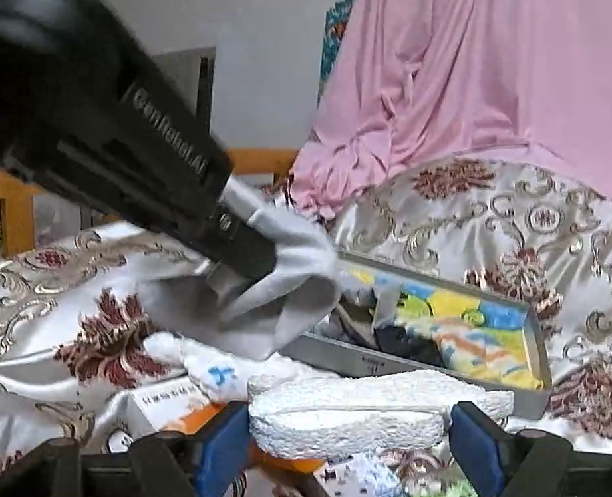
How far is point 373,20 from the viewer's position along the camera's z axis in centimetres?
123.0

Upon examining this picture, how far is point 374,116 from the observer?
125.1 cm

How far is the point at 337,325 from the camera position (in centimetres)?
48.0

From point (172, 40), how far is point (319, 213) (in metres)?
1.279

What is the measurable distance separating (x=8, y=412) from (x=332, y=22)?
4.480ft

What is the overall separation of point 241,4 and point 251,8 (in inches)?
2.16

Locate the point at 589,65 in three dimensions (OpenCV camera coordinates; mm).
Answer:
(625, -432, 933)

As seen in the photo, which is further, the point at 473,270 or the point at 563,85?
the point at 563,85

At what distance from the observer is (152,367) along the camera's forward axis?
43.1 cm

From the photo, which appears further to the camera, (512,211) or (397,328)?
(512,211)

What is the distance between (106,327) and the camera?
43.4 centimetres

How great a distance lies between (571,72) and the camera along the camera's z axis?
0.956 metres

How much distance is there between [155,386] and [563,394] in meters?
0.396

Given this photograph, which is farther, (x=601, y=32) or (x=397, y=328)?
(x=601, y=32)

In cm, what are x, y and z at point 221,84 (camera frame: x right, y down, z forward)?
(-30.3, -57.7, 166.1)

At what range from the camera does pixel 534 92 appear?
0.996 meters

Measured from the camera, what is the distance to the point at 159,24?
1818 millimetres
